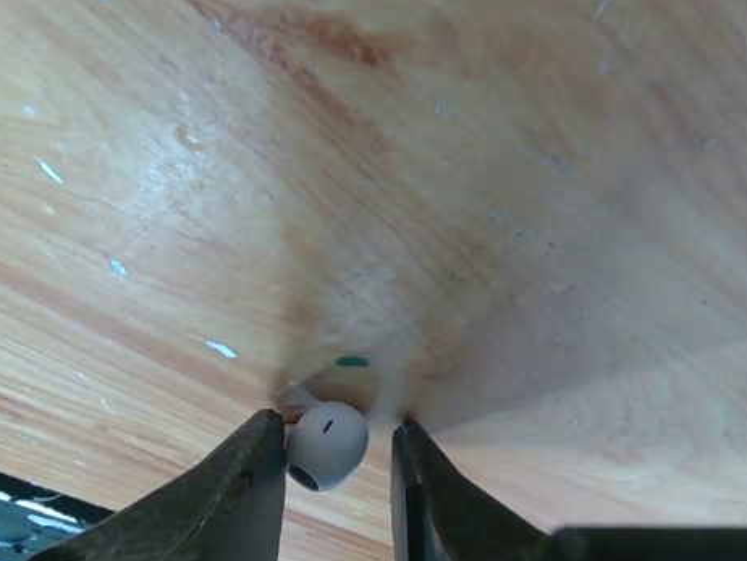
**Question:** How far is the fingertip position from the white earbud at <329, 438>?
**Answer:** 0.6cm.

